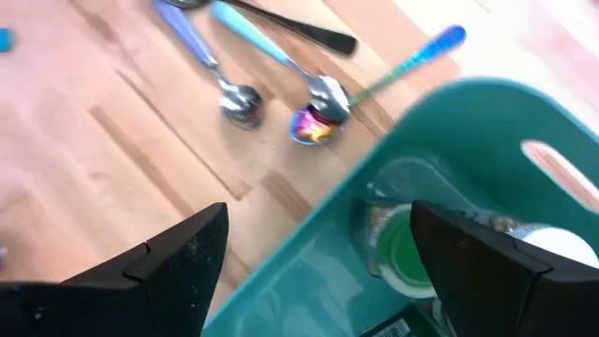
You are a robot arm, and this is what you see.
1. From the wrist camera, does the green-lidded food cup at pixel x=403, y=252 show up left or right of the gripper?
right
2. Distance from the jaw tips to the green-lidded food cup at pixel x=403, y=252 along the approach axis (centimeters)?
3.0 centimeters
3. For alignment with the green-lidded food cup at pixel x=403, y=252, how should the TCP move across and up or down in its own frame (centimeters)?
4.2 centimeters right; 3.7 centimeters down
